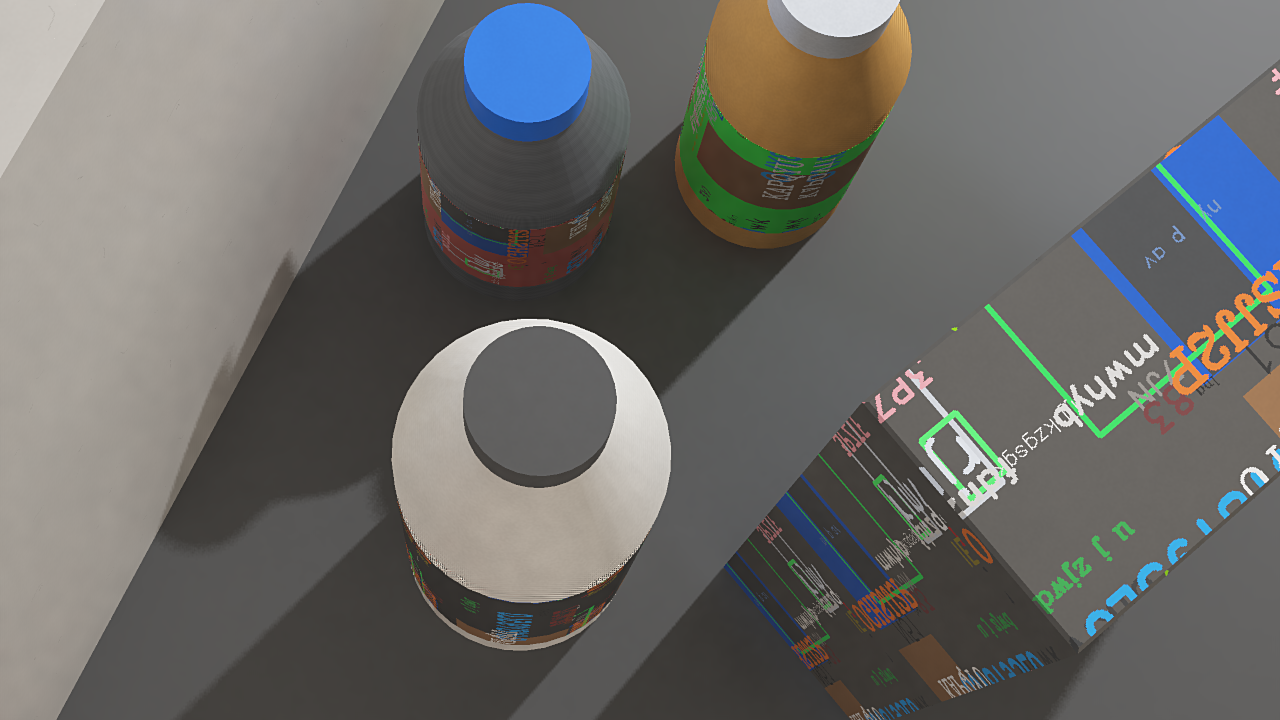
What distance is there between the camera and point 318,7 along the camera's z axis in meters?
0.473

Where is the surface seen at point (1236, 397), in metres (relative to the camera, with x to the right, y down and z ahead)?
(0.109, 0.007, 0.375)

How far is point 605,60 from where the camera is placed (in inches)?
20.37

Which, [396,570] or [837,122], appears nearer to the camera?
[837,122]

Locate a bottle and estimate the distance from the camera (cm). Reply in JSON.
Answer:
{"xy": [527, 479], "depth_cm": 40.1}

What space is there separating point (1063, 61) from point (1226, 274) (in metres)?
0.249

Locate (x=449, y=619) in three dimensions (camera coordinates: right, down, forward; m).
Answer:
(-0.050, 0.069, 0.544)

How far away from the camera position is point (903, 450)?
1.207ft

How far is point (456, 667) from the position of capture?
56.0 cm

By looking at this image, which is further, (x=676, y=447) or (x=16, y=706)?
(x=676, y=447)

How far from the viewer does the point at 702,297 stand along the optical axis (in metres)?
0.591

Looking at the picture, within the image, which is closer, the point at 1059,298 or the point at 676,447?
the point at 1059,298

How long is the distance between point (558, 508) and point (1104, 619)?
0.382 ft

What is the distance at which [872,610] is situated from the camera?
46.4cm

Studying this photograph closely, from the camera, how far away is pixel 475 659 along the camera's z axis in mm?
561

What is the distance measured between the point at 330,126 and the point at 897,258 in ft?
0.558

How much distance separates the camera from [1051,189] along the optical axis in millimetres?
607

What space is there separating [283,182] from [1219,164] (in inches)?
9.41
